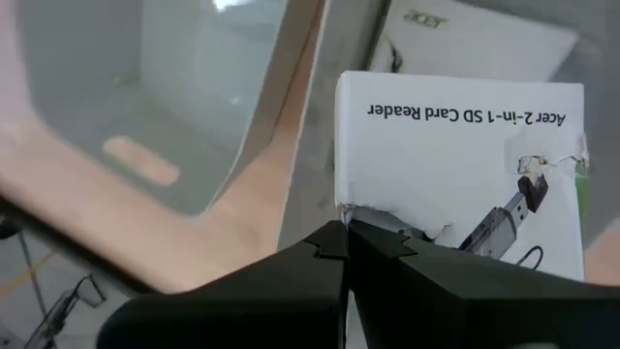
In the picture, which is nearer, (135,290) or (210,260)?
(210,260)

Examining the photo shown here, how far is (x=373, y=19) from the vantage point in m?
0.170

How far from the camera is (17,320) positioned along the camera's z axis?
3.157 metres

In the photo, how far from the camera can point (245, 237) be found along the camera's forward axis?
1.053 feet

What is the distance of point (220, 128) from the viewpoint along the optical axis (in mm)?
259

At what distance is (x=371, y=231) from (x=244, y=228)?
0.246m

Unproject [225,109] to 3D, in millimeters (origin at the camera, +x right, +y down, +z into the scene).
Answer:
(-70, -55, 250)

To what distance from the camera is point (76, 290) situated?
2.558m

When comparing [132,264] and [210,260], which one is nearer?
[210,260]

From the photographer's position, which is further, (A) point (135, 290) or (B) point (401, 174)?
(A) point (135, 290)

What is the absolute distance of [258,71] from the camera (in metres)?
0.227

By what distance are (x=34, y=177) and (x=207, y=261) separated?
0.901 feet

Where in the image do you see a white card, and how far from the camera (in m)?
(455, 166), 0.115 m

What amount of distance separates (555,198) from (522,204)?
0.014 meters

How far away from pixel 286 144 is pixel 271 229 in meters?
0.094

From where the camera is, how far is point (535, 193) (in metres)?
0.119

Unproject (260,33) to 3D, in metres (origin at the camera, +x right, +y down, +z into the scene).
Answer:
(-0.036, -0.099, 0.214)

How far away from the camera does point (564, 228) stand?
0.392ft
